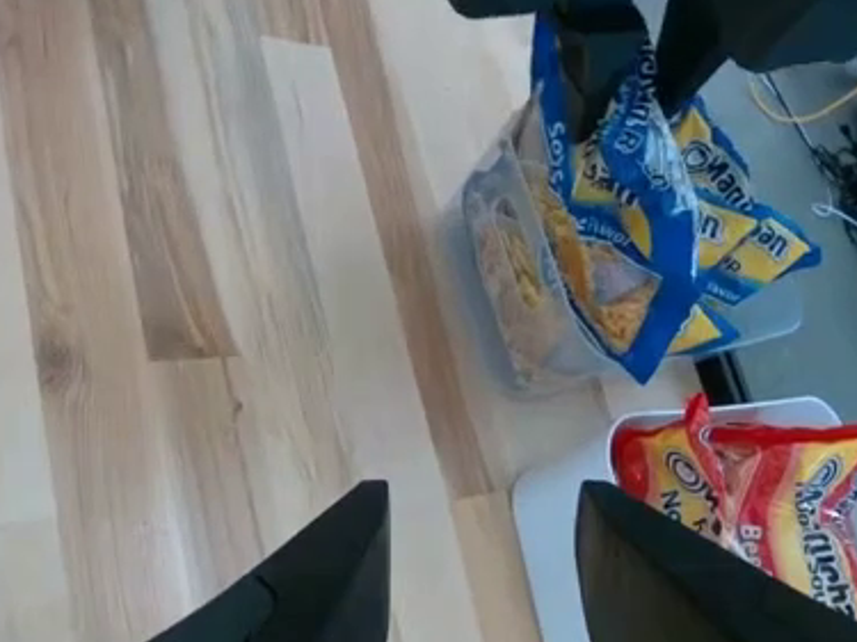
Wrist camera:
If a scanner moves across this frame right to left, which of the blue-trimmed crinkly plastic noodle packet at 613,188 or the Maruchan packet at 796,471 gets scanned earlier?
the Maruchan packet
If a robot sorting these two by position mixed up its rule and ordered them right-to-left instead of left-to-right, which comes first, the blue-trimmed crinkly plastic noodle packet at 613,188 or the Maruchan packet at 796,471?
the Maruchan packet
